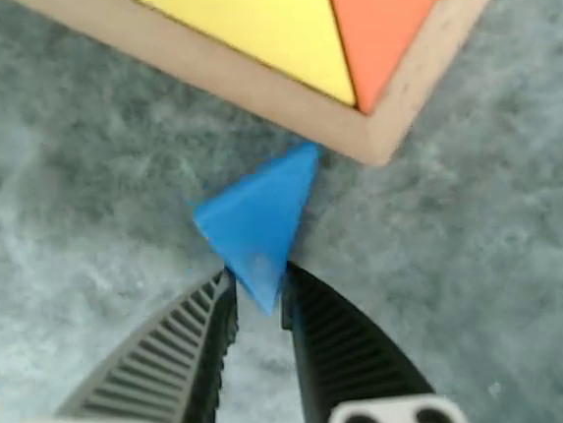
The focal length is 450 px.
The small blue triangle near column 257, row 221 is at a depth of 11 cm.
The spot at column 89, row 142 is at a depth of 10 cm.
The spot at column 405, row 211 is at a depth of 11 cm.
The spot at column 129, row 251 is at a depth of 12 cm.
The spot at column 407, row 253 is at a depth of 12 cm.
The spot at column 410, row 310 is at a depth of 13 cm.
